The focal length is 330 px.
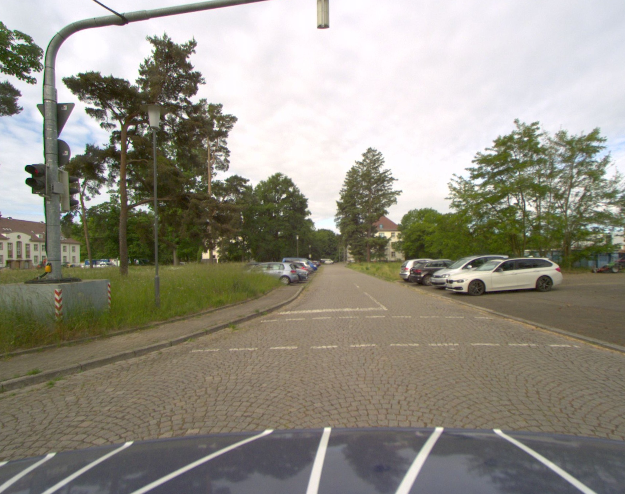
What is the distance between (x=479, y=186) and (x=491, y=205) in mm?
3562

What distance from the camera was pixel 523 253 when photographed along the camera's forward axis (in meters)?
22.6

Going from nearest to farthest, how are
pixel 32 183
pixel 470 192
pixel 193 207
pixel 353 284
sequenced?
pixel 32 183, pixel 193 207, pixel 353 284, pixel 470 192

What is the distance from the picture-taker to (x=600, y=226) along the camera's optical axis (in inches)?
762

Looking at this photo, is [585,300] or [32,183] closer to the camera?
[32,183]

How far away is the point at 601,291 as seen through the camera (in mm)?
12964

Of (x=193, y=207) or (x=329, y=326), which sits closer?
(x=329, y=326)

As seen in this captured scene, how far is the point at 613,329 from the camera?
23.0 ft

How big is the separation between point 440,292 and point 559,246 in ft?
47.3

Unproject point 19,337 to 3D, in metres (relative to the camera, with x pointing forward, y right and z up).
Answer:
(6.00, -5.12, -1.61)

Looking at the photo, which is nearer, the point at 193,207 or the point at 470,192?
the point at 193,207

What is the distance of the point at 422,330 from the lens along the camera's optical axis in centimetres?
756

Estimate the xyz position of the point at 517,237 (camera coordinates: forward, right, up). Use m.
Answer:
(23.09, 14.75, 0.67)

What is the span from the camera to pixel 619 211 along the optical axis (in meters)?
20.5

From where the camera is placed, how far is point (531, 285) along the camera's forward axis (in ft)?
41.8

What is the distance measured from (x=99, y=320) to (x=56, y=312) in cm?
78

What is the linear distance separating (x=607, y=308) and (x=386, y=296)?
7498mm

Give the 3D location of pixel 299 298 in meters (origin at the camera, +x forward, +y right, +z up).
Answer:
(14.80, -0.54, -2.34)

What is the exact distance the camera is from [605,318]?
8097 millimetres

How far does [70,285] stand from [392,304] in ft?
31.2

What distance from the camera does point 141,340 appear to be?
281 inches

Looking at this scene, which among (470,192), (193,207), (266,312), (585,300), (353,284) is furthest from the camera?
(470,192)

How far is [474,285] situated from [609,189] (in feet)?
54.4
